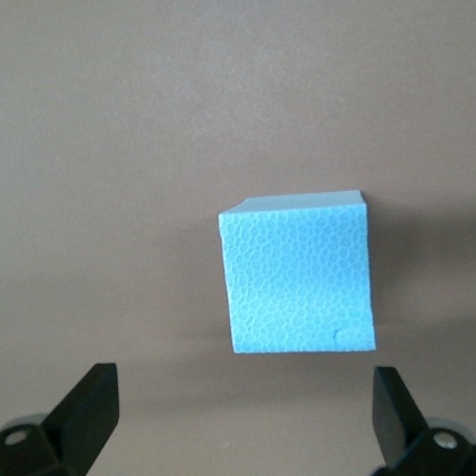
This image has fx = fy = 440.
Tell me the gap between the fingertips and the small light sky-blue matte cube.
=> roughly 4.7 cm
